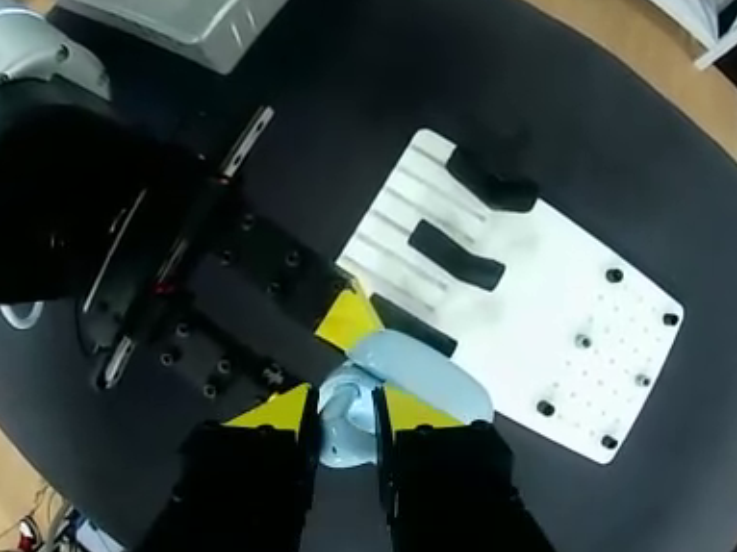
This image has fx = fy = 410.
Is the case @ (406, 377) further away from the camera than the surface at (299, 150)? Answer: No.
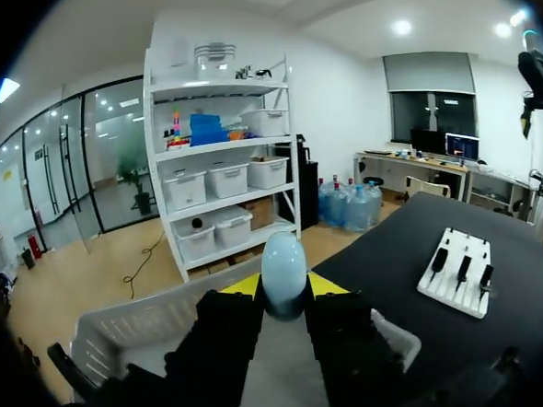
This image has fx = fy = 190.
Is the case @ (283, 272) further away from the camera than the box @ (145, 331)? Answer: No.
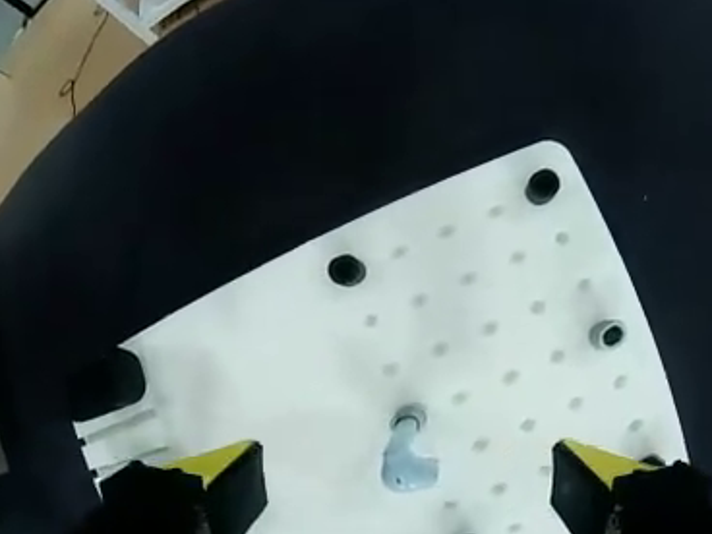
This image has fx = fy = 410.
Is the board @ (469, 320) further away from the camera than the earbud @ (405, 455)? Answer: Yes.
